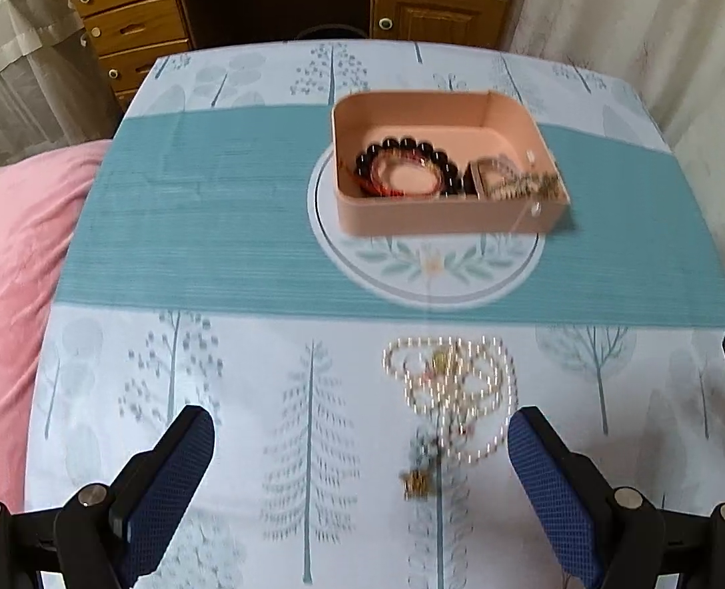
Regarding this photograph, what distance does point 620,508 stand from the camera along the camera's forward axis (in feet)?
0.215

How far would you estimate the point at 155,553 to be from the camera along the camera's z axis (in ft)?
0.228

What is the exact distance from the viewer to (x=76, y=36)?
83.7 cm

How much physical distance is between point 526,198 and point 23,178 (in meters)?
0.757

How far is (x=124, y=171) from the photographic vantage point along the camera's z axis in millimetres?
346

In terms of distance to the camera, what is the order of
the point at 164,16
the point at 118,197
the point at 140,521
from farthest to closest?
1. the point at 164,16
2. the point at 118,197
3. the point at 140,521

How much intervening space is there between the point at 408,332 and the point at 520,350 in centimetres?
8.3

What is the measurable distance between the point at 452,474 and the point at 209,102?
1.373 ft

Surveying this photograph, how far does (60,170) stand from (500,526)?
735 millimetres

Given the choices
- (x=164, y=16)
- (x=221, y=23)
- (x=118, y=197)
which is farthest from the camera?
(x=221, y=23)

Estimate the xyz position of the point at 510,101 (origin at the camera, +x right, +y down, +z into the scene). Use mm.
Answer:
(136, -177, 329)

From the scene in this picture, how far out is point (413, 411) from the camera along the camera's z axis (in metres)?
0.260

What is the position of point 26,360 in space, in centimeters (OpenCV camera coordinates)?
(-44.1, 8.5, 40.1)

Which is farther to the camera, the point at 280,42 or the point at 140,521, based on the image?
the point at 280,42

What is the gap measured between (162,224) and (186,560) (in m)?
0.265

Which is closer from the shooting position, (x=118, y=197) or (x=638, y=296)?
(x=638, y=296)

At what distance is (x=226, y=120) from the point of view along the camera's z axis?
372 millimetres

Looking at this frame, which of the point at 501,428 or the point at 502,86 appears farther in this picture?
the point at 502,86

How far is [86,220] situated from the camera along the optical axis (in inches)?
12.67

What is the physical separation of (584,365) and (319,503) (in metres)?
0.213

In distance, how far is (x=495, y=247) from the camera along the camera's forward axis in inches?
12.36

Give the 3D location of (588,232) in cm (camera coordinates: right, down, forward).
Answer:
(20.2, -5.6, 32.4)

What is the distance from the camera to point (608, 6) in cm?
46.5
